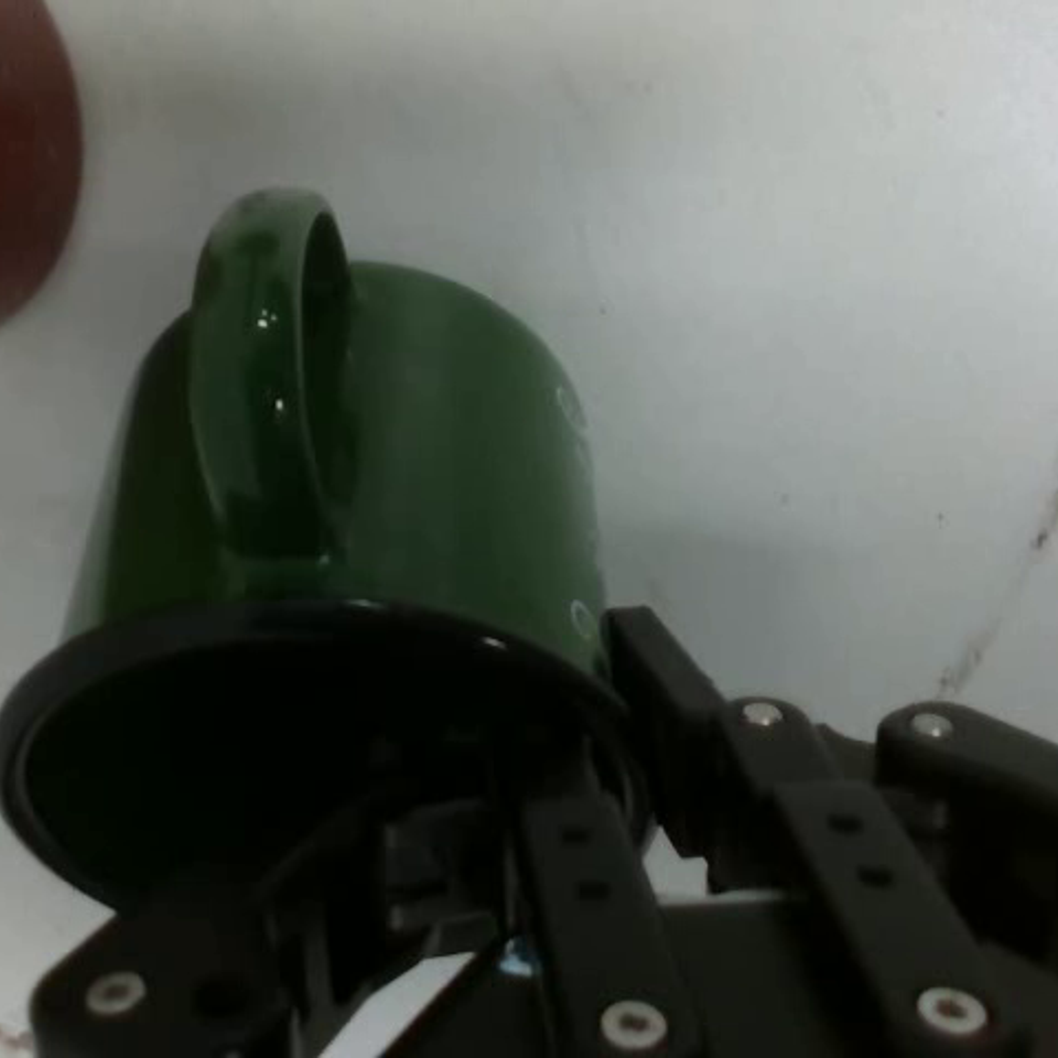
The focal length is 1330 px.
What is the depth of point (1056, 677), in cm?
24.4
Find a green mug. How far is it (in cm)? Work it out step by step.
Location: (349, 512)
Endpoints: (101, 503), (614, 710)
Span in the image = √((614 - 101)² + (710 - 503)²) = 553 px
Physical span ≈ 6.7 cm
Distance from the camera = focal length × physical span / span in the image = 1330 × 6.7 / 553 = 16.1 cm
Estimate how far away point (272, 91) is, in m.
0.24
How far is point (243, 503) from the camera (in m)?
0.14
